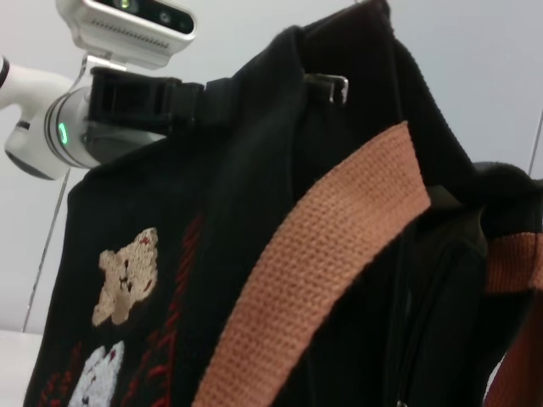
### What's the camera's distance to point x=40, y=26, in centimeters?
71.3

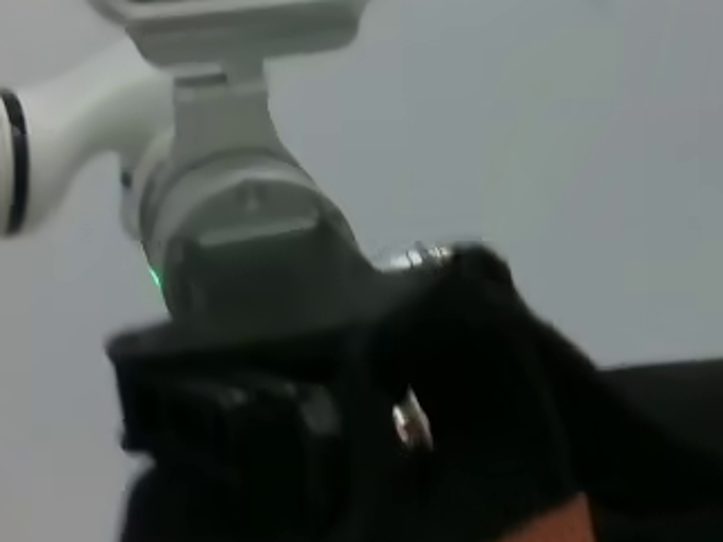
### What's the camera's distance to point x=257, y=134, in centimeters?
42.1

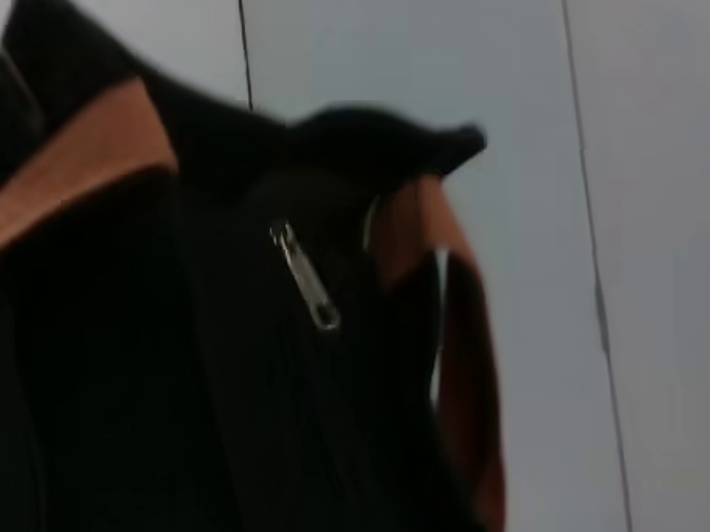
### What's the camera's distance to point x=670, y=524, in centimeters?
63.3

